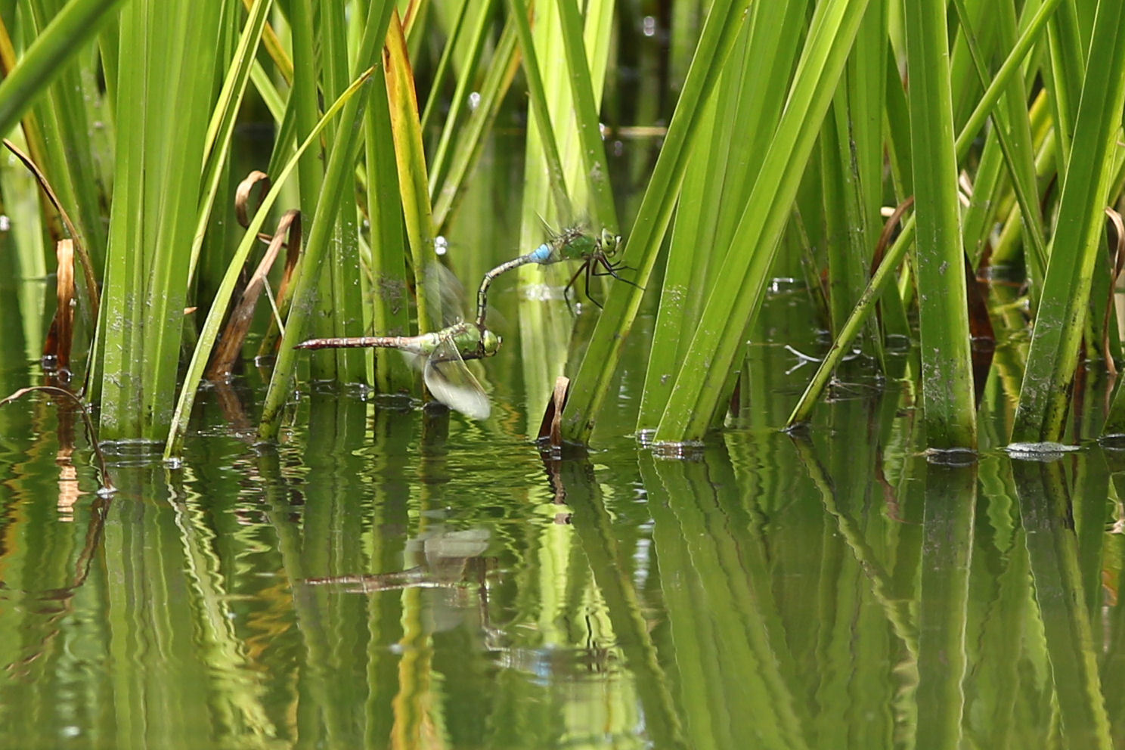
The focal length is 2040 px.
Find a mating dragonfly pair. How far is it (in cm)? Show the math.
Position in the image: (476, 333)
Edges: (297, 346), (618, 239)
Span in pixels = sqrt((618 - 297)^2 + (346 - 239)^2) = 338 px
Physical span ≈ 12.3 cm
Distance = focal length * physical span / span in pixels = 2040 * 12.3 / 338 = 74.2 cm
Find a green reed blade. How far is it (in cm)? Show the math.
Position in the image: (235, 274)
Edges: (164, 456), (373, 67)
Span in pixels = sqrt((373 - 164)^2 + (456 - 67)^2) = 442 px
Physical span ≈ 15.3 cm
Distance = focal length * physical span / span in pixels = 2040 * 15.3 / 442 = 70.6 cm
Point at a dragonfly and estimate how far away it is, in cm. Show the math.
Position in the image: (438, 362)
Edges: (301, 342), (488, 396)
Span in pixels = sqrt((488 - 301)^2 + (396 - 342)^2) = 195 px
Physical span ≈ 7.1 cm
Distance = focal length * physical span / span in pixels = 2040 * 7.1 / 195 = 74.3 cm
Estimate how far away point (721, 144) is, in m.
0.712
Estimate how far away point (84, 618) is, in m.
0.587
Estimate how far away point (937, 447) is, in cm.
73.6
